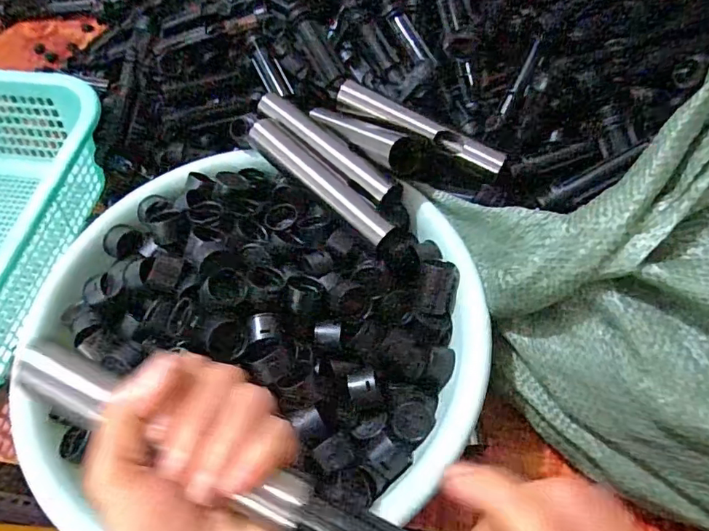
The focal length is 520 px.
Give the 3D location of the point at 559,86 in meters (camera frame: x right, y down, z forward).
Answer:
(0.159, -0.139, 0.407)

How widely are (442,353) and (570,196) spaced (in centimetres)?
13.6

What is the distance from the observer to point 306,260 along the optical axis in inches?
13.95

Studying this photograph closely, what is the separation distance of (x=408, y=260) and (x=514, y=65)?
0.19 meters

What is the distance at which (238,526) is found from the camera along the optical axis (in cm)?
20.5

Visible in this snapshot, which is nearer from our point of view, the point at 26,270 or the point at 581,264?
the point at 581,264

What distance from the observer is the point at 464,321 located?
342mm

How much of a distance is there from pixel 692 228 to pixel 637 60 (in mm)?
161

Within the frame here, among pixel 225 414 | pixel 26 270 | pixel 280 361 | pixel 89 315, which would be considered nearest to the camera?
pixel 225 414

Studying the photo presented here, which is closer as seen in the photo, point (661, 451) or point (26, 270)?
point (661, 451)

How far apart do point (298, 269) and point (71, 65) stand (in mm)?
434

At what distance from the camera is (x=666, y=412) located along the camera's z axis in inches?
10.87

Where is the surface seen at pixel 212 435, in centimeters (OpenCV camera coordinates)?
(-5.5, 6.6, 20.5)

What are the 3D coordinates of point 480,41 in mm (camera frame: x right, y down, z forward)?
(100, -178, 418)

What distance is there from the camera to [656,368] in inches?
10.97

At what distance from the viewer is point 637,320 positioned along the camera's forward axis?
0.948 ft

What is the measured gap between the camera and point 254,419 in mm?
214

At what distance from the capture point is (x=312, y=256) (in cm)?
35.9

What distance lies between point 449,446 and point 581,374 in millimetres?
92

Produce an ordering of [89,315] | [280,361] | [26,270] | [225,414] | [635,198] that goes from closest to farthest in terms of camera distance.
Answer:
[225,414]
[635,198]
[280,361]
[89,315]
[26,270]

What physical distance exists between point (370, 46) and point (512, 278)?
0.27 meters

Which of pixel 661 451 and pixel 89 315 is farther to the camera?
pixel 89 315

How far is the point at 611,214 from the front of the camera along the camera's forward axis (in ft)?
0.93
